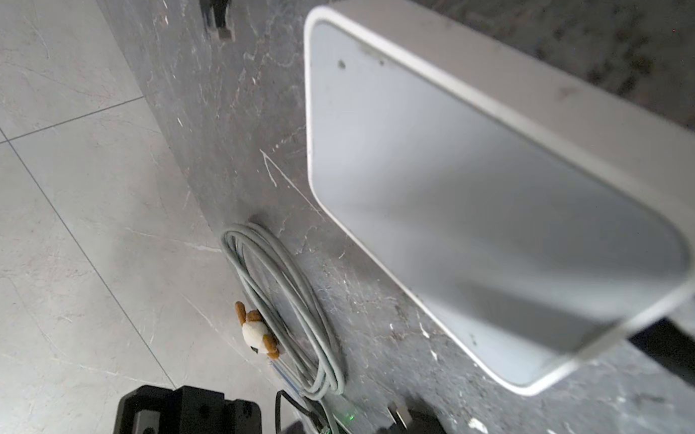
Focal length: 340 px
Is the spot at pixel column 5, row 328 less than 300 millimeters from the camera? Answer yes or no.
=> no
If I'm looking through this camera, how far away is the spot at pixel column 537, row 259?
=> I'd estimate 72 millimeters.
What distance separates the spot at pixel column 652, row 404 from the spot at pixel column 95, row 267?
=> Looks like 657 millimeters.
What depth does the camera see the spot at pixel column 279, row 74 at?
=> Maybe 168 millimeters.
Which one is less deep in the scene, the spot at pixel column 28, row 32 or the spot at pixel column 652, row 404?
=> The spot at pixel column 652, row 404.
